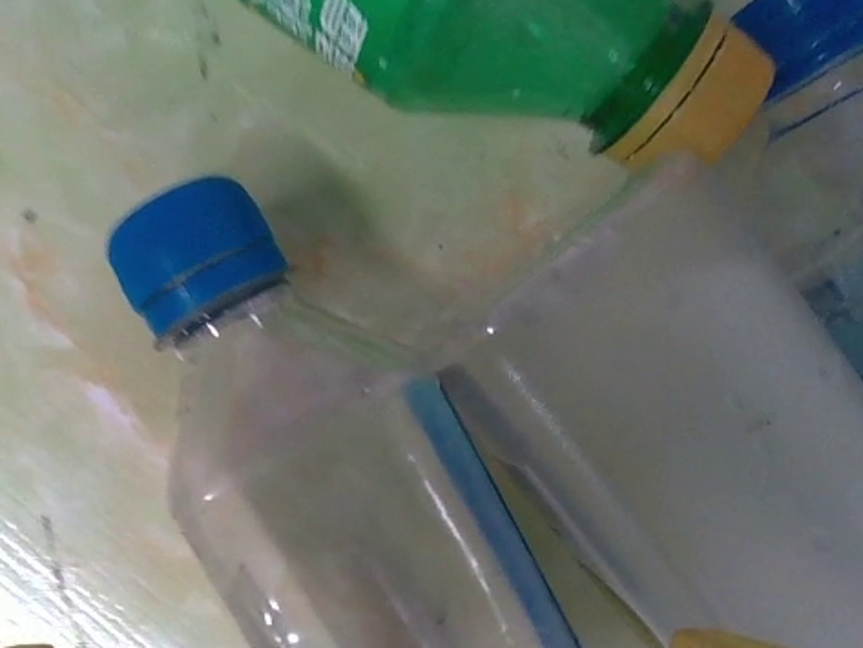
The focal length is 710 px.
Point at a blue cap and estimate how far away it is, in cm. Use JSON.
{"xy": [194, 254], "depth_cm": 12.5}
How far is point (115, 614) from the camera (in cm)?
16.7
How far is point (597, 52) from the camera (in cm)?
12.2
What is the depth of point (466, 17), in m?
0.11
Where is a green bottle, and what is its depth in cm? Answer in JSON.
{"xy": [491, 20], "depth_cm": 11.5}
